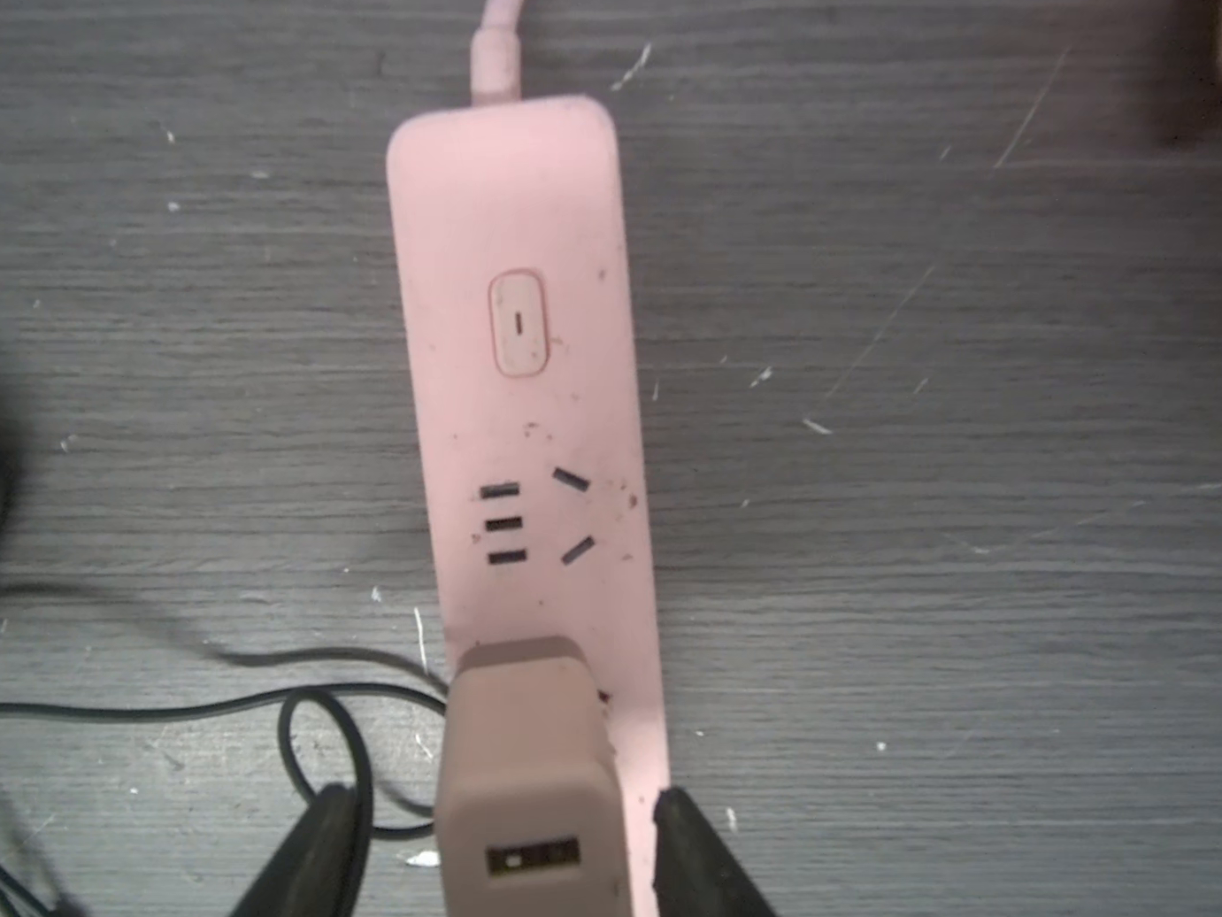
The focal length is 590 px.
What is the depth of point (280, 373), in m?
0.144
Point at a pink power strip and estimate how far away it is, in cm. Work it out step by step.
Location: (501, 178)
Endpoints: (436, 567), (650, 545)
Apparent size = sqrt((650 - 436)^2 + (567 - 545)^2) = 215 px
Real size: about 4.2 cm
Depth = focal length * real size / apparent size = 590 * 4.2 / 215 = 11.5 cm
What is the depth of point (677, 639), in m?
0.152
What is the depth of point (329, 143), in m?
0.138
